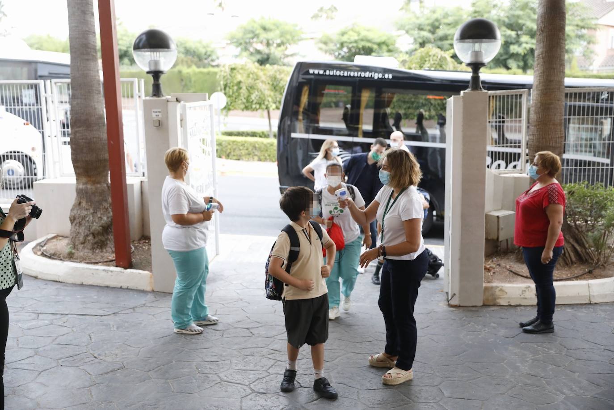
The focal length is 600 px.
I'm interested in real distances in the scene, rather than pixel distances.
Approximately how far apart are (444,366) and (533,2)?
25405mm

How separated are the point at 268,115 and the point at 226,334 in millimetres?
22745

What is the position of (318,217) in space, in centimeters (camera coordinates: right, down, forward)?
(11, 11, 542)

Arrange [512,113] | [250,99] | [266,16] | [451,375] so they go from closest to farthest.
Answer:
[451,375], [512,113], [250,99], [266,16]

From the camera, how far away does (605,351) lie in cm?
514

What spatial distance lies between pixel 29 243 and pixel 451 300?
5.67 meters

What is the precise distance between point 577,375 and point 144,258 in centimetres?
524

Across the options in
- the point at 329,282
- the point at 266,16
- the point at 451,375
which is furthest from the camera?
the point at 266,16

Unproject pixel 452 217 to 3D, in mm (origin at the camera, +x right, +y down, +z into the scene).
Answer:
(1506, 132, 6250)

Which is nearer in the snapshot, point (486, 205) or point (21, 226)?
point (21, 226)

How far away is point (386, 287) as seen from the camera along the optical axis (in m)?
4.59

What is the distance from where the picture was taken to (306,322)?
4.23m

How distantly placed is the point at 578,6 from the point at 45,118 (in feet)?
81.6

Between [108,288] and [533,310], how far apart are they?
4711mm

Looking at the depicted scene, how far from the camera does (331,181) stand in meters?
5.52

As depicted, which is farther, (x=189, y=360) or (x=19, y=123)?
(x=19, y=123)

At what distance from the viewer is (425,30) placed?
2997 centimetres

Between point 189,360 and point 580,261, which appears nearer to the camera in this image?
point 189,360

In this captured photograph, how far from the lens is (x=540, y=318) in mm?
5586

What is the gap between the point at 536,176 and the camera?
545cm

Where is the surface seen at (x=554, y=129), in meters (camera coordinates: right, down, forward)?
(2.91, -0.89, 7.10)

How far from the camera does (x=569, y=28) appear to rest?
2711 centimetres

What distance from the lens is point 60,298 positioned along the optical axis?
261 inches
